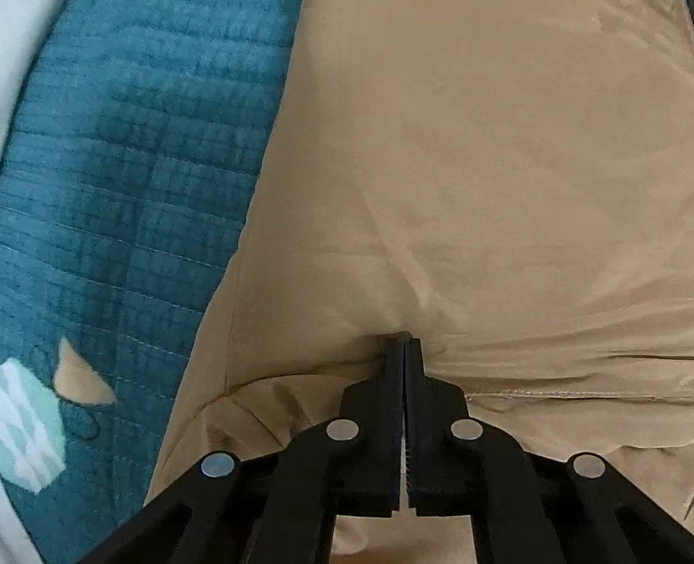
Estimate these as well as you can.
<question>Give the depth of the spot at pixel (158, 269) relative to the camera. A rough figure will do.</question>
<answer>15 cm.</answer>
<question>Range to the tan jacket at (530, 172)? A rough figure will do.</question>
<answer>11 cm.</answer>
<question>Let me check the distance from the spot at pixel (450, 476) to the spot at pixel (161, 375). A rough figure will do.</question>
<answer>13 cm.</answer>
<question>What depth would a depth sensor at the camera report for the spot at pixel (345, 104)? A rough figure will do.</question>
<answer>11 cm.</answer>
<question>Which is the more distant of the spot at pixel (486, 104) and the spot at pixel (183, 249)?</question>
<answer>The spot at pixel (183, 249).</answer>
<question>Order the spot at pixel (450, 476) and the spot at pixel (161, 375) by distance to the camera: which is closest?</question>
<answer>The spot at pixel (450, 476).</answer>
<question>Estimate depth: the spot at pixel (133, 447). A rough figure will do.</question>
<answer>15 cm.</answer>
